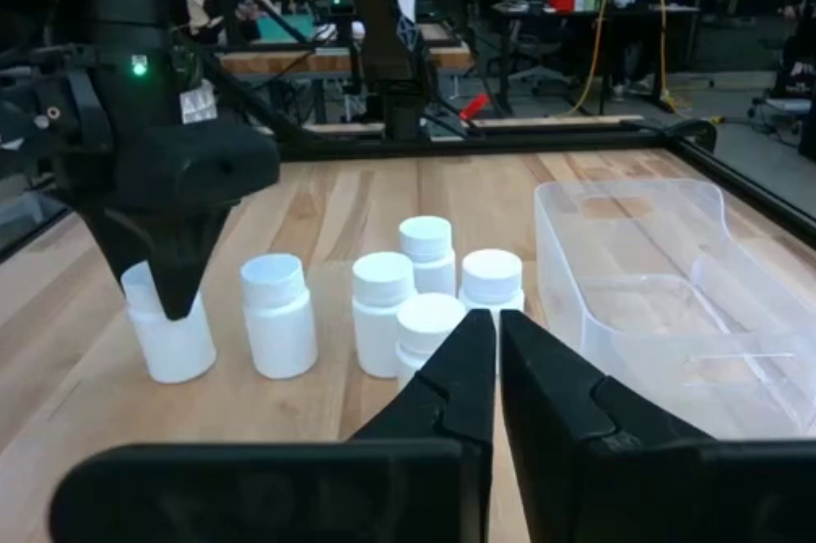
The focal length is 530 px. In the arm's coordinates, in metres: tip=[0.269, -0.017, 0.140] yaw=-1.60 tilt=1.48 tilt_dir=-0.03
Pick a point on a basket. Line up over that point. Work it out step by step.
Basket: at (703, 309)
Spot straight below the gripper: below the picture
Gap right in the picture ~ 0.166 m
Gap up in the picture ~ 0.245 m
Picture right, in the arm's axes = (cos(yaw), sin(yaw)) = (cos(-1.60), sin(-1.60)) = (-0.029, -1.000)
Picture up, in the arm's axes = (-sin(yaw), cos(yaw)) = (1.000, -0.029)
Move = gap right * picture right + gap up * picture up = 0.166 * (-0.029, -1.000) + 0.245 * (1.000, -0.029) = (0.240, -0.173) m
Target = tip + move = (0.269, -0.017) + (0.240, -0.173) = (0.509, -0.190) m
Distance to move = sqrt(0.240**2 + (-0.173)**2) = 0.296 m
Lined up to begin with (within 0.02 m)? 0.296 >= 0.02, so no
